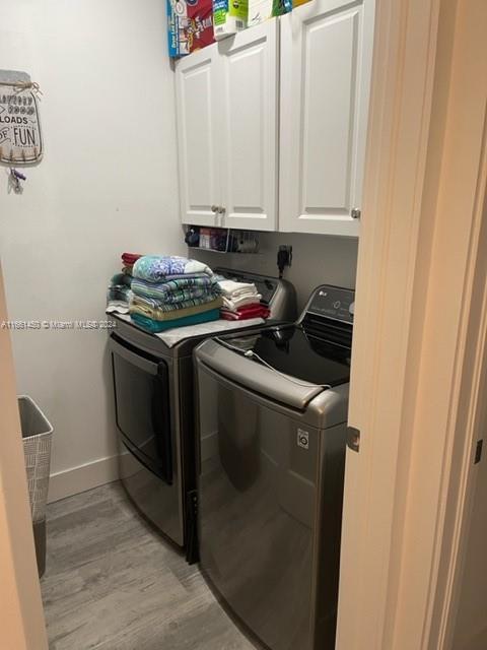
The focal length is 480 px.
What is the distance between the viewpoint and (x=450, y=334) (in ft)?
3.05

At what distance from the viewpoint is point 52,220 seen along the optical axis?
7.15 ft

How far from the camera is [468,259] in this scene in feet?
2.91

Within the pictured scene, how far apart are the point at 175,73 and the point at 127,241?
842 millimetres

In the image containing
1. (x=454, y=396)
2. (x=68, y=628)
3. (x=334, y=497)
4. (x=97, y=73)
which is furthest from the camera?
(x=97, y=73)

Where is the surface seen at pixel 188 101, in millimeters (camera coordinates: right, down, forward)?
(-261, -1054, 2275)

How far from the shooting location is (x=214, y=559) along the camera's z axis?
1.83 m

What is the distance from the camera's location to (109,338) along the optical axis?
2416 millimetres

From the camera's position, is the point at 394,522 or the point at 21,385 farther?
the point at 21,385

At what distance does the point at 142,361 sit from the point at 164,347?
190mm

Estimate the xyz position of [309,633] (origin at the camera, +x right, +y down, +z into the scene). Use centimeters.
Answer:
(20, 91, 142)

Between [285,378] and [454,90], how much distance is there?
0.84 m

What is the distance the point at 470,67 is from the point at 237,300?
4.58 feet

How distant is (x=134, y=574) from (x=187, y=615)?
32 cm

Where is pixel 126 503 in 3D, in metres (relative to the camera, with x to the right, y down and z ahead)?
(-0.59, 0.90, 2.45)

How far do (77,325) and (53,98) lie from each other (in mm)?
1005

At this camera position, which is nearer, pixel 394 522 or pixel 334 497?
pixel 394 522

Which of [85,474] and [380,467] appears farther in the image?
[85,474]

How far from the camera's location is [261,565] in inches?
62.2

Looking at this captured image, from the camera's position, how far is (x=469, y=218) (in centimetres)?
87

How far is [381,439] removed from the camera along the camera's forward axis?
1032 mm

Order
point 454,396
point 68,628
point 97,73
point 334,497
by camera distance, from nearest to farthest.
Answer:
point 454,396
point 334,497
point 68,628
point 97,73

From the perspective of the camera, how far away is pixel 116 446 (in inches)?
102
